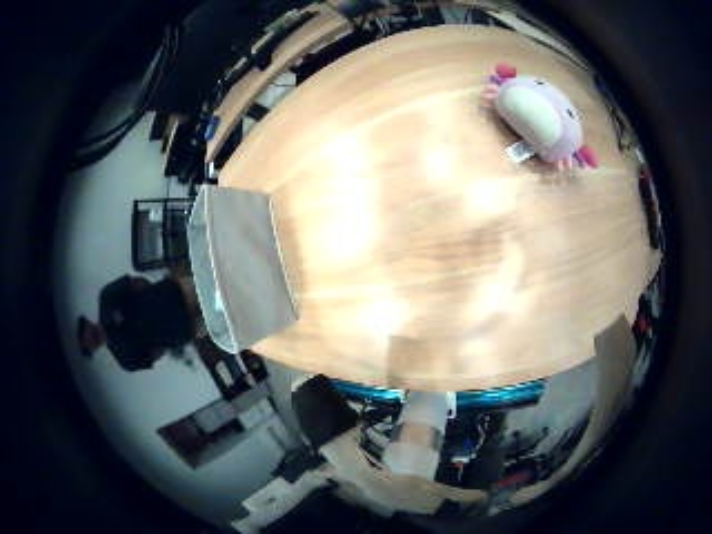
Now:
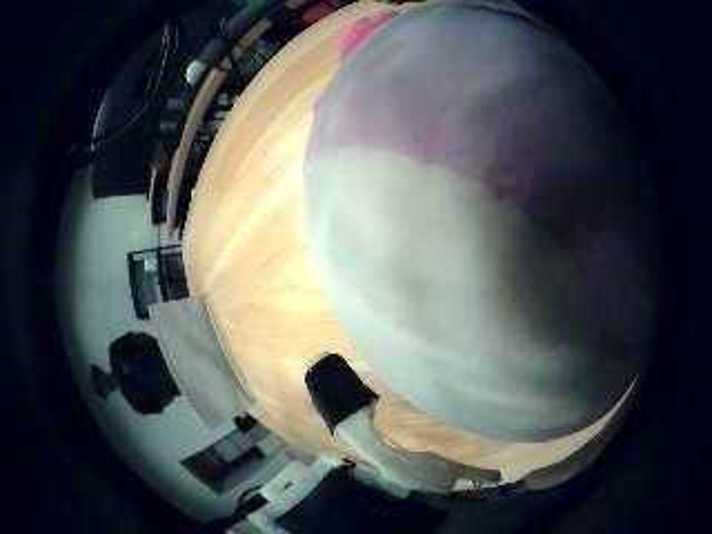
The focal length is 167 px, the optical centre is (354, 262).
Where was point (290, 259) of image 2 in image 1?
[447, 127]
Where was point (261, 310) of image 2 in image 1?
[401, 163]
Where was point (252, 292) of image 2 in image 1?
[392, 152]
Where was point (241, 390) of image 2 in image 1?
[288, 301]
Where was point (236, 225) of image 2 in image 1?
[381, 111]
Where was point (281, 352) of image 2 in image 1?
[415, 196]
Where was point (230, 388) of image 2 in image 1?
[277, 295]
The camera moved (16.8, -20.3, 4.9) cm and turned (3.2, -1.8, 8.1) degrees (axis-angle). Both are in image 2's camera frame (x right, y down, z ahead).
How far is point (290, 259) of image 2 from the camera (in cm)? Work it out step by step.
Same point in image 1: (447, 127)
Lens distortion: too large to triangulate
Depth ~ 13.9 cm
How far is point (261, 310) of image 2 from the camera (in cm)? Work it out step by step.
Same point in image 1: (401, 163)
Lens distortion: too large to triangulate
Depth ~ 18.1 cm
